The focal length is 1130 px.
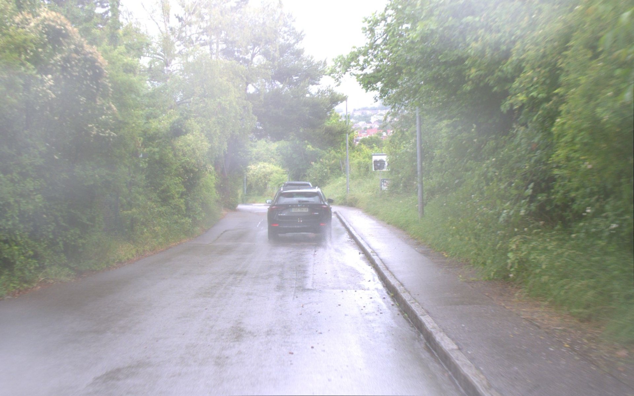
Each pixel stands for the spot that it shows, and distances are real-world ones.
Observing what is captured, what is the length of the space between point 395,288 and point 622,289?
7132 millimetres

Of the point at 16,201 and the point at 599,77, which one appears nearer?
the point at 599,77

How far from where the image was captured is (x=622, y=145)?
8.95 m

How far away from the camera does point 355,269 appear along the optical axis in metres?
20.0

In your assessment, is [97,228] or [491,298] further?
[97,228]

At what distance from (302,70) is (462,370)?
50.3m

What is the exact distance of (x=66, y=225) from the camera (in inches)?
721

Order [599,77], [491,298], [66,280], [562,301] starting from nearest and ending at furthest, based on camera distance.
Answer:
[599,77] < [562,301] < [491,298] < [66,280]

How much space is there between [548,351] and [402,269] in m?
8.43

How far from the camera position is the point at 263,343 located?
37.2 feet

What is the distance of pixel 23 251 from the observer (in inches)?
619

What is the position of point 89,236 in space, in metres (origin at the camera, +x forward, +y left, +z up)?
(18.66, 3.71, -0.70)

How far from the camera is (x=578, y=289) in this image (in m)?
11.7

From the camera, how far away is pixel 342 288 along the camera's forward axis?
17.2 metres

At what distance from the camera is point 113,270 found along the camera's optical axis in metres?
19.5

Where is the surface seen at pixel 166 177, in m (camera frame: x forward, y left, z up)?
(29.12, 3.81, 0.42)

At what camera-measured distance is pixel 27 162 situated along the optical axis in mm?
16429

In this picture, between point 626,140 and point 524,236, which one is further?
point 524,236

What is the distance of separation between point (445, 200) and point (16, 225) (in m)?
15.5

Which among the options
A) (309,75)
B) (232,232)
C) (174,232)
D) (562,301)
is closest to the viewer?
(562,301)

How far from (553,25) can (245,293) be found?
6813 mm

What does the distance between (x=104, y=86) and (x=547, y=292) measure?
7.91m

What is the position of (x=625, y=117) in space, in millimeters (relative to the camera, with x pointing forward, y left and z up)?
(8349, -2291, 560)
